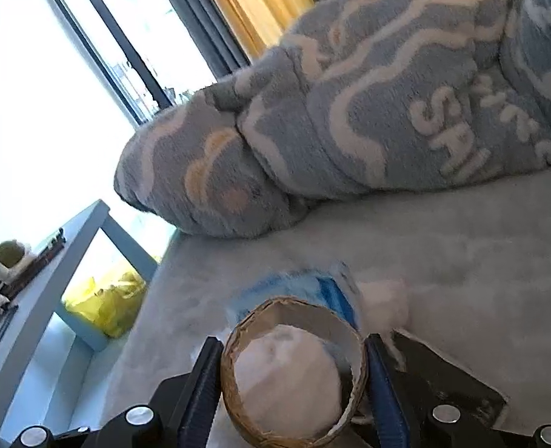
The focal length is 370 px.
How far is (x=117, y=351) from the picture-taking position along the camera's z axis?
118.2 cm

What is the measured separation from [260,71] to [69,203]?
1.508 m

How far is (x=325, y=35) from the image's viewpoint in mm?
351

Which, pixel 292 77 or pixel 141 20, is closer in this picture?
pixel 292 77

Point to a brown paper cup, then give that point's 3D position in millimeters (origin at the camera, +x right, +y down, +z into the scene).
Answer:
(293, 384), at (8, 70, 153)

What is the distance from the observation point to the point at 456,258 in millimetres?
244

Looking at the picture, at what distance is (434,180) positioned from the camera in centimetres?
29.9

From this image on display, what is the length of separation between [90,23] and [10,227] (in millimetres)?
1568

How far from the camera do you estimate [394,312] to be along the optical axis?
0.195m

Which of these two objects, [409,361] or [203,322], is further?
[203,322]

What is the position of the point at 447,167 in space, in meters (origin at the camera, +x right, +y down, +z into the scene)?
(0.143, -0.049, 0.287)

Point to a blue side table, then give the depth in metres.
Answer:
(50,311), 0.630 metres

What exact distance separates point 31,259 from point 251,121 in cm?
70.4

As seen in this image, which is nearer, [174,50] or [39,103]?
[39,103]

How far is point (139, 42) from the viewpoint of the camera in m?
2.085

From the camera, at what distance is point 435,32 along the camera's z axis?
0.280 metres

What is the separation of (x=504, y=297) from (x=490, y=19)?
0.915 feet

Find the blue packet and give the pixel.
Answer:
(293, 292)

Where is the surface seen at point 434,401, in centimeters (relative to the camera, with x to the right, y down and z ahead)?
(3.9, 4.4, 7.9)

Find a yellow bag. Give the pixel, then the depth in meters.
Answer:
[105, 302], 1.227 meters

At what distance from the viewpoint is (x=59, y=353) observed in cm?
114.3
